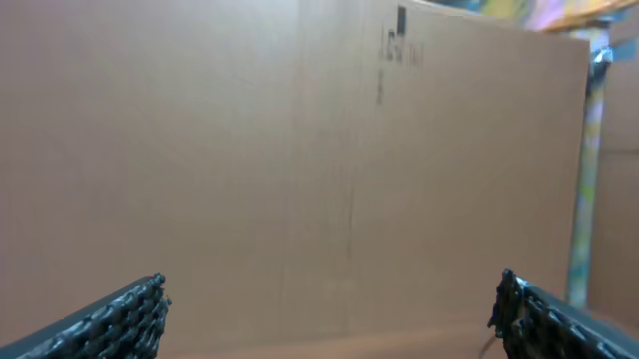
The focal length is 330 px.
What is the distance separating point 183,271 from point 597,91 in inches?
46.36

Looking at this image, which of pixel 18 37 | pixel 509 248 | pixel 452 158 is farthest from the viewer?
pixel 509 248

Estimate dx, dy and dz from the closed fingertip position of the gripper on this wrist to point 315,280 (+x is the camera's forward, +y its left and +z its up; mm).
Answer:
(585, 11, -177)

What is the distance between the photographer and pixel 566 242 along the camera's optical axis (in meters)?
0.922

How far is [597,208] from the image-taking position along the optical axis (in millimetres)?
905

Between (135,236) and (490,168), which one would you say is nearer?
(135,236)

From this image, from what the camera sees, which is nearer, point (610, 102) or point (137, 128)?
point (137, 128)

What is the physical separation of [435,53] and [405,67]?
0.092 m

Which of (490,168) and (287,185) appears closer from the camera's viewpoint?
(287,185)

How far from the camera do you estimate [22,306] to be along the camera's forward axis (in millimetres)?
520

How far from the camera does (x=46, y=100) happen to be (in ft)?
1.717

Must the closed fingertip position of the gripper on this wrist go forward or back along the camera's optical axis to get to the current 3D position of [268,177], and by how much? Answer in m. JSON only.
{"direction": "forward", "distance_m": 0.548}

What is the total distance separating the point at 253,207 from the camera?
63.5cm

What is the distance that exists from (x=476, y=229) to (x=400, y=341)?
348 millimetres

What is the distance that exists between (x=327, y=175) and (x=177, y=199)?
0.972 feet

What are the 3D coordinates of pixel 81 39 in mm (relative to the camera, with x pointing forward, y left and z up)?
(536, 399, 235)

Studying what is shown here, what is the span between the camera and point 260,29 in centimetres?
63.0

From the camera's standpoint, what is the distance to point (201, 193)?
0.604 meters

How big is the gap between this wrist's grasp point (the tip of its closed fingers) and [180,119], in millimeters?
575

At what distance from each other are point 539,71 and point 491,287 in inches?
23.40

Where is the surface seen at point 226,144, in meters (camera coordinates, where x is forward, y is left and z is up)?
(0.617, 0.179, 0.068)

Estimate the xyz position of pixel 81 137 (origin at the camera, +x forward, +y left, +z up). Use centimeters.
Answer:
(54.0, 40.2, 7.2)

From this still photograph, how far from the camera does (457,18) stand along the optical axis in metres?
0.781

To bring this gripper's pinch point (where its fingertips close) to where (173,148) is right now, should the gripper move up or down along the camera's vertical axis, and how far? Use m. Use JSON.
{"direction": "up", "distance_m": 0.092}

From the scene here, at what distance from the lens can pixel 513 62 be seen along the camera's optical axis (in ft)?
2.759

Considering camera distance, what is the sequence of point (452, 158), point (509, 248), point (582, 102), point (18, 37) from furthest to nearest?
point (582, 102)
point (509, 248)
point (452, 158)
point (18, 37)

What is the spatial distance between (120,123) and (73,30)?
0.537ft
